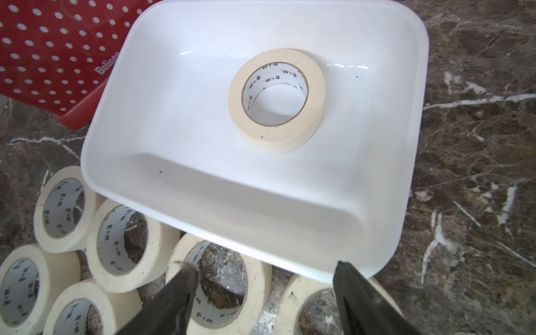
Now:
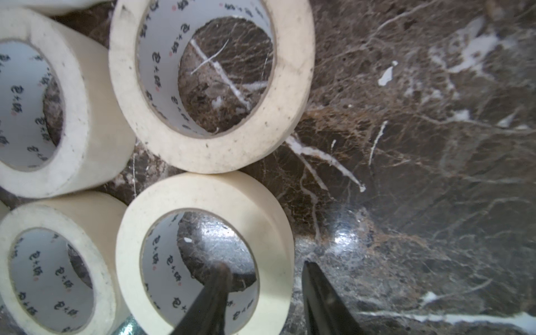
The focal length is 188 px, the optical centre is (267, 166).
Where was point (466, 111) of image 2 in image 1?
out of view
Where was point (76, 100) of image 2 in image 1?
[253, 301]
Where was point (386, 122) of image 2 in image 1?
out of view
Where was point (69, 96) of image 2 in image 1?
[250, 296]
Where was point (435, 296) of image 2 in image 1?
out of view
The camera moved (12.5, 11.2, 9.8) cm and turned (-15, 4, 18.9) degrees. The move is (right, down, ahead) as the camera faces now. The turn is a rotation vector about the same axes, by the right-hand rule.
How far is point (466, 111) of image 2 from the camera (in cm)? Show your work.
Same point in image 1: out of view, so can't triangulate
Estimated depth ≈ 11.2 cm
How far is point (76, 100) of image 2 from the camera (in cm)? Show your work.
Same point in image 1: (253, 301)
Lens distortion: small, but non-square pixels can throw off triangulation
Estimated depth ≈ 11.6 cm
